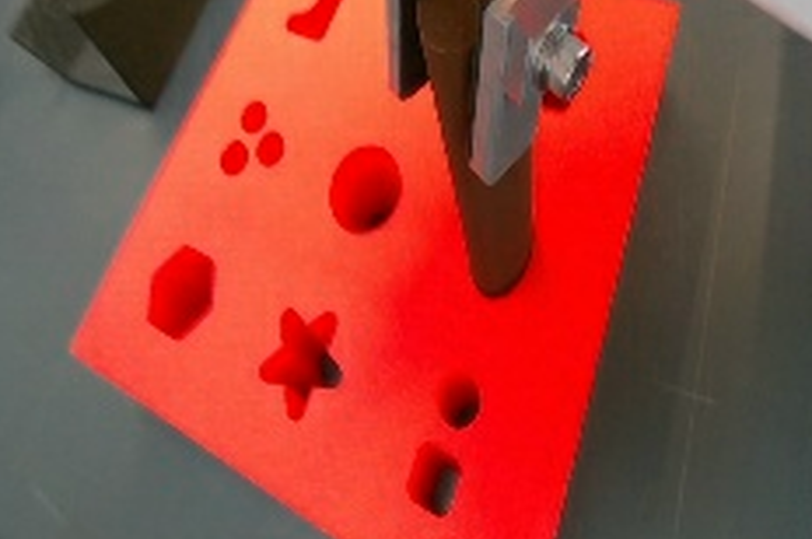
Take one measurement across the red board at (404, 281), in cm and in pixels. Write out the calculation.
Real span ≈ 23.0 cm
Edge pixels: (137, 217), (603, 329)
Span in pixels = √((603 - 137)² + (329 - 217)²) = 479 px
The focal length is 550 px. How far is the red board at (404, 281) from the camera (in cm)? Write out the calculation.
Depth = focal length × real span / span in pixels = 550 × 23.0 / 479 = 26.4 cm
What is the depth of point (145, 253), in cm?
27.3
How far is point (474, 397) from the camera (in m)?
0.230
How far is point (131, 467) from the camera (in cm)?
29.0
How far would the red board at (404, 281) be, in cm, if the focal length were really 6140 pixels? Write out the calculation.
Depth = focal length × real span / span in pixels = 6140 × 23.0 / 479 = 294.8 cm
